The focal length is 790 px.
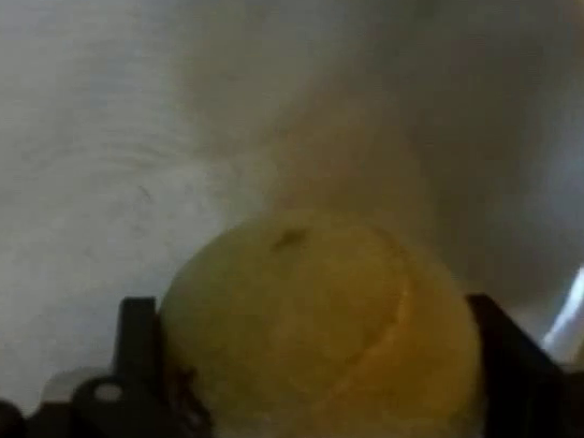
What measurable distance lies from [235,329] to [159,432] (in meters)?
0.028

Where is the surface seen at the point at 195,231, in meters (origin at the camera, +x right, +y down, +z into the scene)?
(-0.023, 0.003, 0.188)

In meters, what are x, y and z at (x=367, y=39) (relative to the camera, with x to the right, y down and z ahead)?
(0.015, -0.037, 0.171)

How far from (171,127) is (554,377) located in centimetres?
9.2

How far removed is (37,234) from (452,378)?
0.100 metres

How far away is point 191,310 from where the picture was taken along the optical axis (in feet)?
0.450

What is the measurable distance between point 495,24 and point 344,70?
0.101ft

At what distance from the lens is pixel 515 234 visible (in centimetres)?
18.8

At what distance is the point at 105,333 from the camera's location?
19.8cm

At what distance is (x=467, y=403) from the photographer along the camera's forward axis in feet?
0.456

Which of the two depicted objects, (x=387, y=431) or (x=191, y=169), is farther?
(x=191, y=169)

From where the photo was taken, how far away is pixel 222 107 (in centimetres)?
17.4

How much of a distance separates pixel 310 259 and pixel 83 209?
0.069m

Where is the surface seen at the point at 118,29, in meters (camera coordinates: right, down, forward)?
(-0.036, -0.040, 0.161)

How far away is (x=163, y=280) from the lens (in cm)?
19.4

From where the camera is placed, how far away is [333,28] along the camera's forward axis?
0.169 metres

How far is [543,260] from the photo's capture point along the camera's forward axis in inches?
7.44

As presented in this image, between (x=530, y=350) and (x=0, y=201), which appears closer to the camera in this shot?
(x=530, y=350)

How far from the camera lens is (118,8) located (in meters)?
0.159

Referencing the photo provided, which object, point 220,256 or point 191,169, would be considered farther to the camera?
point 191,169

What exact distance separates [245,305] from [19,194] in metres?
0.072
